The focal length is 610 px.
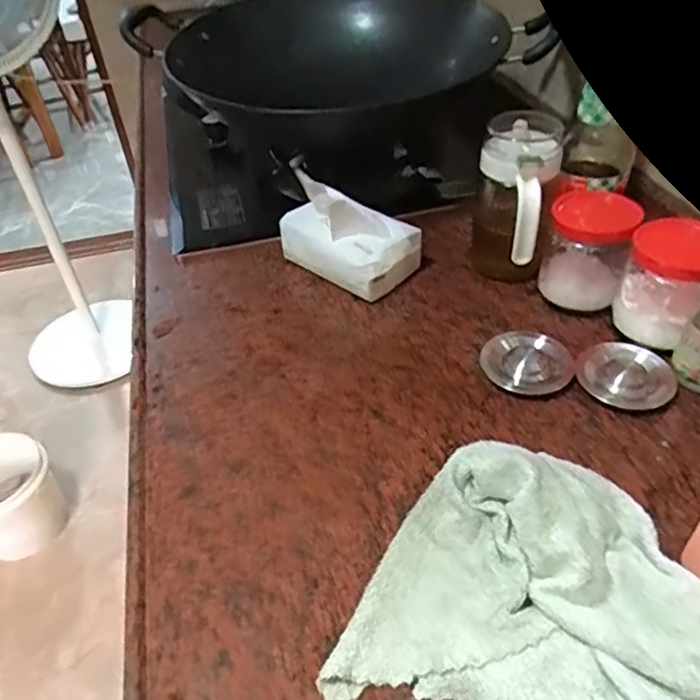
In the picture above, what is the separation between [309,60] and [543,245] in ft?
1.550

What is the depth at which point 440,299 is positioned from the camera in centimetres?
68.2

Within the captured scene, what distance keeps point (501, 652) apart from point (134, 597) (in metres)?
0.254

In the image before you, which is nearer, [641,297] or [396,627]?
[396,627]

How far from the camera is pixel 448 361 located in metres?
0.601

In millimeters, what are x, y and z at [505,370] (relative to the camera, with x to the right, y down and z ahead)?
(149, 20, 584)

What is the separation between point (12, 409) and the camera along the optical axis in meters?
1.658

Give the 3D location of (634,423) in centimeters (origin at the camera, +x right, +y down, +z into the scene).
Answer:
(24.9, 6.4, 53.3)

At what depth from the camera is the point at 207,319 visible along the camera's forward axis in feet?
2.217

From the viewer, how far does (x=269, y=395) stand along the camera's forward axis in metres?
0.583

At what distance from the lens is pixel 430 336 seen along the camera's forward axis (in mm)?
634

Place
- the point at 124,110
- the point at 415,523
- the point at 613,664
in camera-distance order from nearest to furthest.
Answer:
1. the point at 613,664
2. the point at 415,523
3. the point at 124,110

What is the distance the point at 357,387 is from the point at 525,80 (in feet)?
1.841

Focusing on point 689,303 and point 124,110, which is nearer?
point 689,303

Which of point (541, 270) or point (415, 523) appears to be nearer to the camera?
point (415, 523)

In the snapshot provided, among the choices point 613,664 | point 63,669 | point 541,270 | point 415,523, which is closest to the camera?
point 613,664

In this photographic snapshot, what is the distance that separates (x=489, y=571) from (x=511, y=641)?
53mm

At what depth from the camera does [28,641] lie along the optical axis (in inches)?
48.82

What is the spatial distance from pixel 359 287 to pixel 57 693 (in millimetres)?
960

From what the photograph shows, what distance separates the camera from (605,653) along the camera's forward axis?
35.8 cm

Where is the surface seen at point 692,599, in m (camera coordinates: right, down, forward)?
(0.201, 0.147, 0.358)

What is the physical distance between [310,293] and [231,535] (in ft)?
1.042

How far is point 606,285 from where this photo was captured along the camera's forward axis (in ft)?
2.053
